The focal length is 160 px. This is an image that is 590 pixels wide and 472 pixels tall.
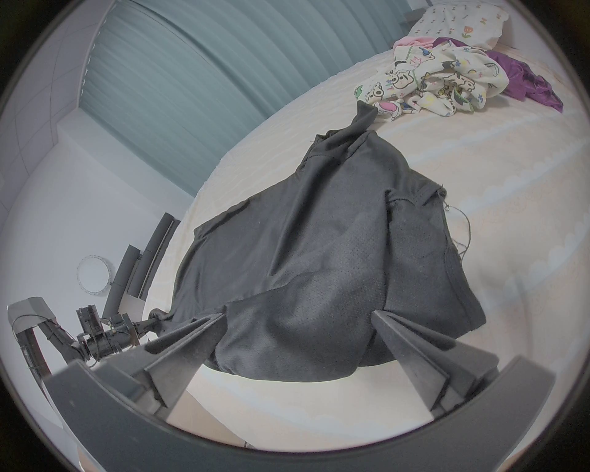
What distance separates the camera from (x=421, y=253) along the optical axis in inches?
3.98

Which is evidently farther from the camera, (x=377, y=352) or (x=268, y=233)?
(x=268, y=233)

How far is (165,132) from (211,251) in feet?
6.851

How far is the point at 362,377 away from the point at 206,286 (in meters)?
0.280

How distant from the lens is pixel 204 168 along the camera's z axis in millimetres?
1816

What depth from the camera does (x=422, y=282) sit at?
0.092 metres

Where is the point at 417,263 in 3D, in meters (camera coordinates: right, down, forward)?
(0.092, 0.020, 0.100)

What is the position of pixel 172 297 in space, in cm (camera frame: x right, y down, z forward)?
(-35.3, 17.7, 37.2)

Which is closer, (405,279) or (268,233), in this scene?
(405,279)

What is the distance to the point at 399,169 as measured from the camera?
0.413 ft

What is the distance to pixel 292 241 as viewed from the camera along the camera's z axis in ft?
0.592

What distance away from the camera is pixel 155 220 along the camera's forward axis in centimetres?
186.4

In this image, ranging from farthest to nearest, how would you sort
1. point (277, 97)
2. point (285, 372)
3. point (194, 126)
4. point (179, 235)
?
point (194, 126) → point (277, 97) → point (179, 235) → point (285, 372)

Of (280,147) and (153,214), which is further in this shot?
(153,214)

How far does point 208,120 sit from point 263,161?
4.954 ft

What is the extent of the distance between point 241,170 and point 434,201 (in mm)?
584

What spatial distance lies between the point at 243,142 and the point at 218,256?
100.0 cm

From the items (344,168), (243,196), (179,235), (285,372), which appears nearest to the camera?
(285,372)

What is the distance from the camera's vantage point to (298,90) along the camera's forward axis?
105.5 centimetres

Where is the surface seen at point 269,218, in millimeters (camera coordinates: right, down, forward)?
(-40, -27, 247)

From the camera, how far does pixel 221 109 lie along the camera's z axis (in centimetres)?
119.4

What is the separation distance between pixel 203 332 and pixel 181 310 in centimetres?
32.1

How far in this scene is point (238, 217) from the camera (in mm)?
324
